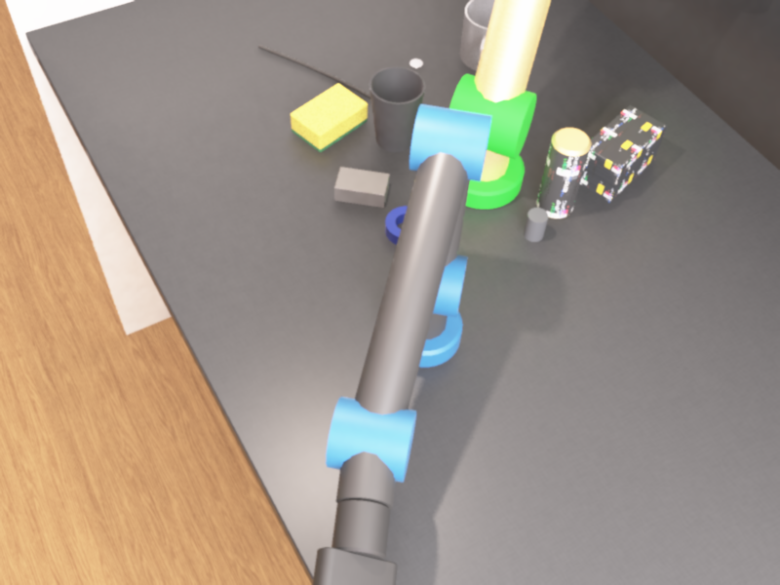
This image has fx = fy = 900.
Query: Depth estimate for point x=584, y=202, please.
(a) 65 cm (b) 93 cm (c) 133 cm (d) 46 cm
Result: (c) 133 cm
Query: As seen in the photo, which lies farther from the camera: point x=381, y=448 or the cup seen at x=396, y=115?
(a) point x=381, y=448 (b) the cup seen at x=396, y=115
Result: (b) the cup seen at x=396, y=115
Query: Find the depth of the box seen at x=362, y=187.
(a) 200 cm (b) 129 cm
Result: (b) 129 cm
